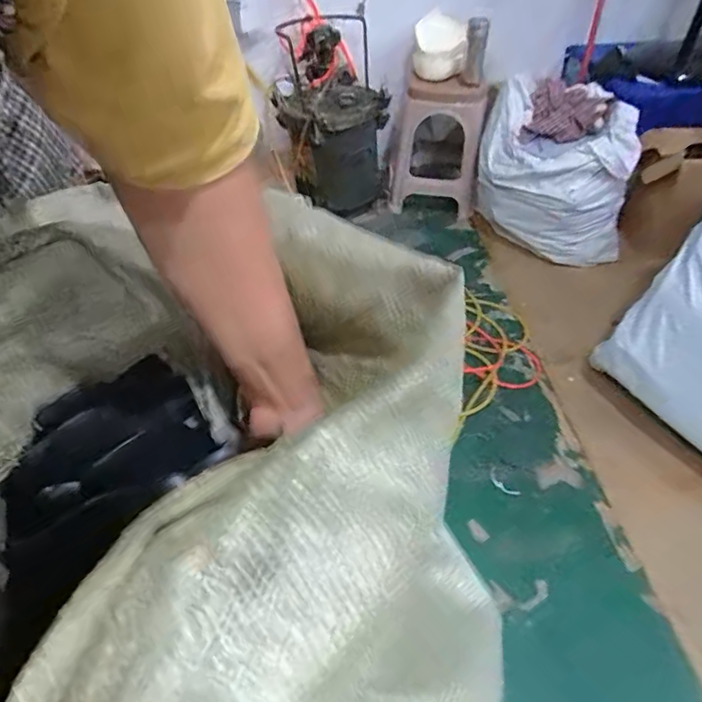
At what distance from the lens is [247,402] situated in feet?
1.360

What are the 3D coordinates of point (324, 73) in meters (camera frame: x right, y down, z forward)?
(-0.084, -0.878, 1.534)

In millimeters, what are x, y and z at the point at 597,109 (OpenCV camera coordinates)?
(714, -701, 1405)

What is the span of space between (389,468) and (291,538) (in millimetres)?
68

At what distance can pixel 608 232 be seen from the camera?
1.459 metres

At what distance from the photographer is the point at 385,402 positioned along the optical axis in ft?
0.832

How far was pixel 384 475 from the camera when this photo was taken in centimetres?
24.8

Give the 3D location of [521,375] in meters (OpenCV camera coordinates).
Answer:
(0.478, 0.069, 1.362)

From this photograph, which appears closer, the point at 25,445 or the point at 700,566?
the point at 25,445

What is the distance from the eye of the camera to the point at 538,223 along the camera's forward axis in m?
1.651

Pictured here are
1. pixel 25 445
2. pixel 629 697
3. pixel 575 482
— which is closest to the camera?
pixel 25 445

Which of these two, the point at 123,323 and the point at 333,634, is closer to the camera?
the point at 333,634

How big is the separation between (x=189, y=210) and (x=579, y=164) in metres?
1.474

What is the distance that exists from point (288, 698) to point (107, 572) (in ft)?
0.275

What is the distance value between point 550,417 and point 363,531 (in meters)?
1.162

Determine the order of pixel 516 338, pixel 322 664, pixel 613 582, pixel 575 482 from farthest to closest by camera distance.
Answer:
pixel 516 338, pixel 575 482, pixel 613 582, pixel 322 664

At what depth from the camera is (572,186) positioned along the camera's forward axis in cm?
150.1

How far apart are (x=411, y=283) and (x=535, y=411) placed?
3.398 ft

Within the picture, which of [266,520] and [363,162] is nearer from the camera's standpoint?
[266,520]

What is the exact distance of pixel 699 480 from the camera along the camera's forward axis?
111.5 centimetres

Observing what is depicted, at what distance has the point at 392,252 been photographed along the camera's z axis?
35.8 cm

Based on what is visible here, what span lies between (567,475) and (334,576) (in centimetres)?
109.0

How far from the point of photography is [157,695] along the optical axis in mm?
173
